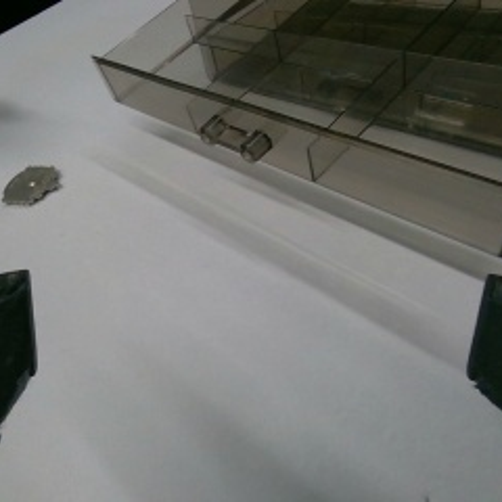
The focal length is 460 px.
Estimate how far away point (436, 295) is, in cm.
16.6
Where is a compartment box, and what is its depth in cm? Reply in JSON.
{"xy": [444, 107], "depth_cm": 20.9}
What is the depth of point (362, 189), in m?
0.168
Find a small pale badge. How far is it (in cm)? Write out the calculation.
Position in the image: (36, 180)
Edge pixels: (3, 202), (54, 170)
Size in the image = √((54 − 3)² + (202 − 170)²) = 60 px
Real size ≈ 3.8 cm
Distance = focal length × real size ÷ size in the image = 460 × 3.8 ÷ 60 = 29.1 cm
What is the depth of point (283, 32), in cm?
24.9
